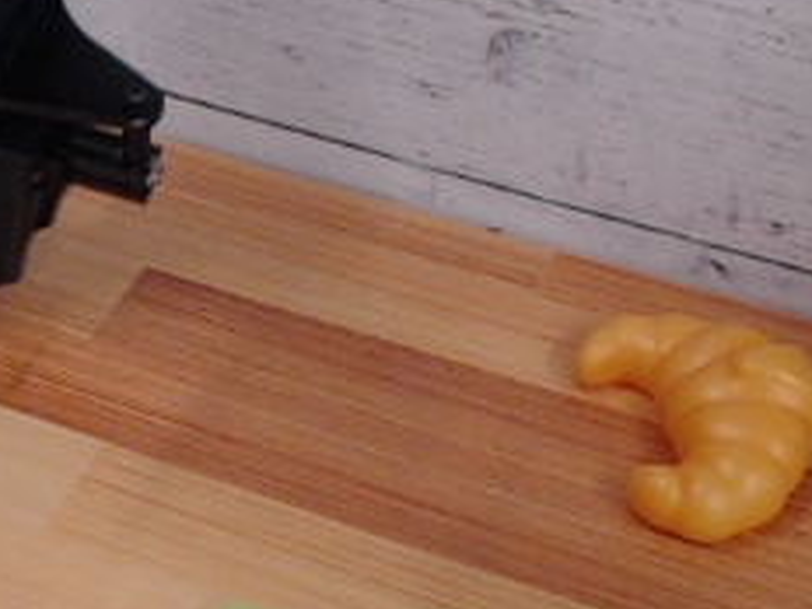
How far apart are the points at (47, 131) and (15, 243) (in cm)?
3.2
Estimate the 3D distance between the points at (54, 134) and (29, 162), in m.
0.012
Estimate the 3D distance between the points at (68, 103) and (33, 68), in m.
0.013
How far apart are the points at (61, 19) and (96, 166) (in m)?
0.034
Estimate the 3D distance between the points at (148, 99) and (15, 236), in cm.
5.1
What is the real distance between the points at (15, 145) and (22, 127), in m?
0.004
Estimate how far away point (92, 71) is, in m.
0.465
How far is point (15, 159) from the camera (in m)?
0.472
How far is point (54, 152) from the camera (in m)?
0.477
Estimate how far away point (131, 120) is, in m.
0.457
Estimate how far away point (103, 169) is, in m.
0.474
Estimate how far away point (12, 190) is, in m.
0.477
